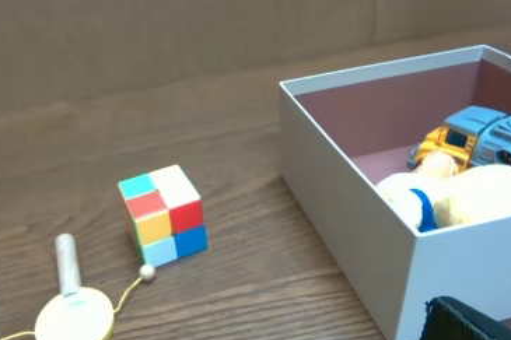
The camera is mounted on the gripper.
Turn the photo upside down with a half-turn. Is the colour cube near (161, 197) then to the left or right of the toy truck?
=> right
Once the image is turned upside down by a half-turn rotation, is the colour cube near (161, 197) on the left or right of the toy truck?
=> right
If the photo were flipped upside down, which of the colour cube near (161, 197) or the toy truck would end up nearer the bottom edge?
=> the toy truck
